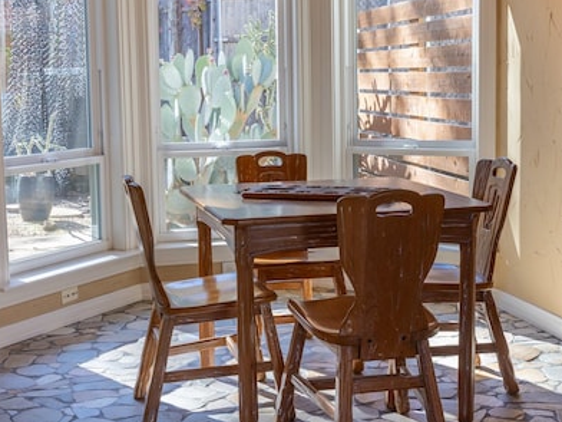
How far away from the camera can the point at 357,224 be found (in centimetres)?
259

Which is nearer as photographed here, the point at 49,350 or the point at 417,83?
the point at 49,350

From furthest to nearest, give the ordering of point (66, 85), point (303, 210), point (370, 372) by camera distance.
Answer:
point (66, 85) > point (370, 372) > point (303, 210)

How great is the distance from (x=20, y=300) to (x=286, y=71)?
1986 millimetres

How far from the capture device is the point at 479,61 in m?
4.68

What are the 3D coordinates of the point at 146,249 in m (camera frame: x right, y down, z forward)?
(-0.48, 0.13, 3.12)

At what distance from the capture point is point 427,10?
488 cm

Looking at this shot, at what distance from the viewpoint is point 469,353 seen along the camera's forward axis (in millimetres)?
3121

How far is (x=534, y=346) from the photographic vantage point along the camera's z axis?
13.3 ft

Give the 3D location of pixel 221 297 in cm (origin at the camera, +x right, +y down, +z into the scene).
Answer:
(-22, 32, 321)

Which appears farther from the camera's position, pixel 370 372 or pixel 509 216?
pixel 509 216

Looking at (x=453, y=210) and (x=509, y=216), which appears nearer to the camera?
(x=453, y=210)

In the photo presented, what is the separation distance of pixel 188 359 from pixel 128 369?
10.8 inches

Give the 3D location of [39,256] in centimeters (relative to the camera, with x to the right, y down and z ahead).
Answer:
(-122, 23, 445)

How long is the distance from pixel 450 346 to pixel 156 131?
2.30m

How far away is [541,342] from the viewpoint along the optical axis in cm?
411

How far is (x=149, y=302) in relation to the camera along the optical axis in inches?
192

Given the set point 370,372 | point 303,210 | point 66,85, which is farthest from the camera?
point 66,85

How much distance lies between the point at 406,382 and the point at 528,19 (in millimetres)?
2270

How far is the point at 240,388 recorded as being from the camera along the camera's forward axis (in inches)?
119

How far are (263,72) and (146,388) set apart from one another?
2235mm

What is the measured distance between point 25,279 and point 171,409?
128 centimetres

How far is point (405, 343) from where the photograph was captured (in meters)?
2.76
